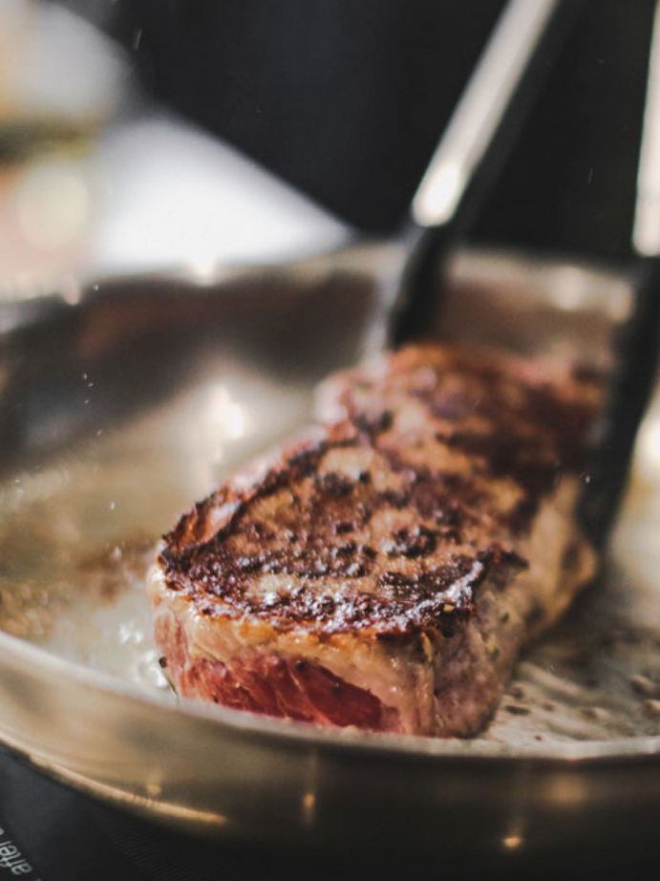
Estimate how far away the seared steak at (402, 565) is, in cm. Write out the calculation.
Endpoints: (152, 562), (598, 562)
True size ≈ 12.5 cm
Size in pixels = 598 - 152 = 446 px
Focal length ≈ 2410 px
Distance from the camera = focal length * true size / size in pixels = 2410 * 12.5 / 446 = 67.5 cm
